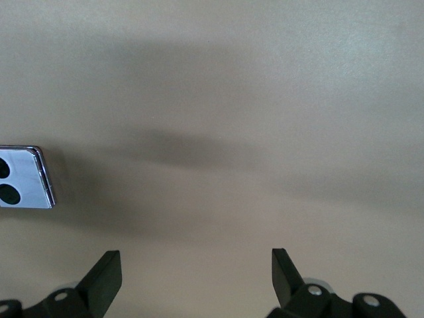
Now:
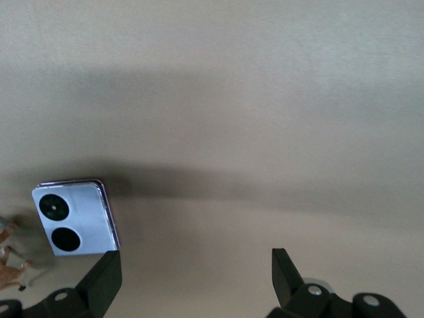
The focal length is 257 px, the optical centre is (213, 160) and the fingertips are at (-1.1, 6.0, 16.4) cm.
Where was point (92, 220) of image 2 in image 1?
[28, 180]
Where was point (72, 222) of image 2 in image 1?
[13, 181]
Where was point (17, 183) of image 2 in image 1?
out of view
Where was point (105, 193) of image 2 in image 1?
[41, 158]
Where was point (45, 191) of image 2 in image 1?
out of view
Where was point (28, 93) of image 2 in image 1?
out of view
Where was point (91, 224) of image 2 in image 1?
[28, 184]
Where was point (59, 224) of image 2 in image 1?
[2, 181]
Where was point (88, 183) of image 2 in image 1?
[24, 149]
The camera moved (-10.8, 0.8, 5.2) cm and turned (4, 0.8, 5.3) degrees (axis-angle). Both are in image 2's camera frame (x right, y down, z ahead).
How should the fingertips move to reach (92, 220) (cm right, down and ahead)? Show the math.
Match in image 1: (28, 180)
Lens distortion: small
With the camera's turn undone = (28, 180) rotated by (-4, -0.8, -5.3) degrees = (24, 216)
Parallax in x = 24 - 92 = -68 px
Pixels from centre = 24 - 213 = -189 px
Depth = (focal length * move right - pixels from centre * move ahead) / parallax = (257 * (-10.8) - (-189) * 5.2) / (-68) = (-2775.6 - (-982.8)) / (-68) = -1792.8 / (-68) = 26.4 cm
Right of the camera = (x - centre x) * depth / focal length = (92 - 213) * 26.4 / 257 = -12.4 cm
Down from the camera = (y - centre y) * depth / focal length = (220 - 160) * 26.4 / 257 = 6.2 cm
Offset = (right, down, depth) - fingertips = (-12.4, 6.2, 26.4) - (-1.1, 6.0, 16.4) = (-11.3, 0.2, 10.0) cm
Between the fingers? no
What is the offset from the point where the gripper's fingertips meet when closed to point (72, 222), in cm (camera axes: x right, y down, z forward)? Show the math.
Match in image 1: (13, 181)
Lens distortion: small
With the camera's turn undone = (13, 181) rotated by (-4, -0.8, -5.3) degrees = (9, 219)
Parallax in x = 9 - 72 = -63 px
Pixels from centre = 9 - 213 = -204 px
Depth = (focal length * move right - pixels from centre * move ahead) / parallax = (257 * (-10.8) - (-204) * 5.2) / (-63) = (-2775.6 - (-1060.8)) / (-63) = -1714.8 / (-63) = 27.2 cm
Right of the camera: about -15.0 cm
Down from the camera: about 6.7 cm
Offset = (right, down, depth) - fingertips = (-15.0, 6.7, 27.2) - (-1.1, 6.0, 16.4) = (-13.9, 0.7, 10.8) cm
Between the fingers? no
